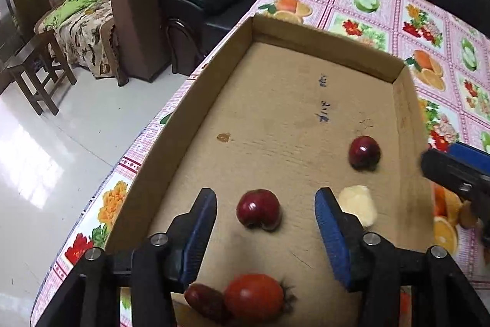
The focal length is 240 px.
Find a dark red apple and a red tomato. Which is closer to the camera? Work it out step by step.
Dark red apple: pixel (258, 205), depth ≈ 14.8 cm
Red tomato: pixel (254, 297), depth ≈ 10.8 cm
Compare the depths: 10.8 < 14.8
Closer: red tomato
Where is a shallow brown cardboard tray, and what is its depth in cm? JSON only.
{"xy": [258, 120], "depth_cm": 21.9}
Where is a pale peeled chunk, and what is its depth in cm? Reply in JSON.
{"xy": [355, 200], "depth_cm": 15.2}
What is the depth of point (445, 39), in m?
0.342
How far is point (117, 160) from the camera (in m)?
1.032
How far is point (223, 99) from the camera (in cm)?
23.1
